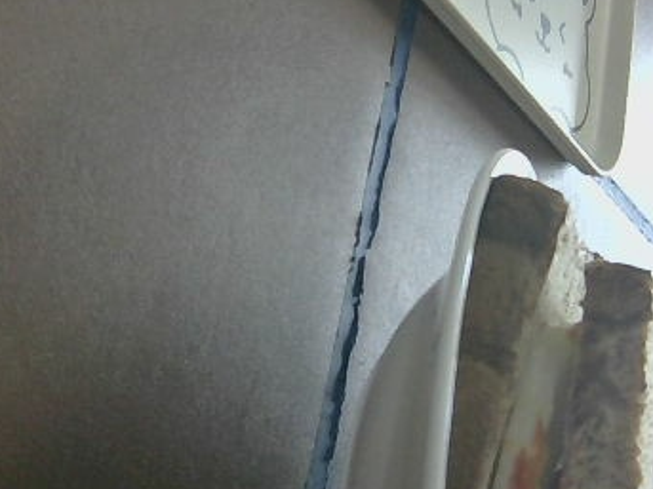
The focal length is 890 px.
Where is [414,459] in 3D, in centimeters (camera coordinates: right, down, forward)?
(1.6, 4.0, 16.7)

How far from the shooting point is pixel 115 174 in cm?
19.5

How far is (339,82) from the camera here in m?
0.26

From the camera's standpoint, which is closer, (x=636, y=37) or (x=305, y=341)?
(x=305, y=341)

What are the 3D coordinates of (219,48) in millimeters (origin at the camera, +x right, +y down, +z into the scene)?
(-27, -49, 221)

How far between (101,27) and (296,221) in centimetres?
7.7

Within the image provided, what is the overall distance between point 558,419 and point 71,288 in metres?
0.10

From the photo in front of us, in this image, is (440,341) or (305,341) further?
(305,341)

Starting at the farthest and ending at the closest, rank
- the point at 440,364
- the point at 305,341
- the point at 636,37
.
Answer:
1. the point at 636,37
2. the point at 305,341
3. the point at 440,364

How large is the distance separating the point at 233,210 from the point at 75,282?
1.99 inches

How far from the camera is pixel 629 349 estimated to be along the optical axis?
0.18 m

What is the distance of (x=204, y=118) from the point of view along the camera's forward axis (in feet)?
0.71

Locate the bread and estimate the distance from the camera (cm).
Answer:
[612, 469], 17.3 cm

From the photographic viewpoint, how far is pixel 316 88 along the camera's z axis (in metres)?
0.25

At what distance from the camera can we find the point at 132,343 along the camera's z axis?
7.78 inches

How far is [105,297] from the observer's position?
192mm

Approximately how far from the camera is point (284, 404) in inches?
9.39
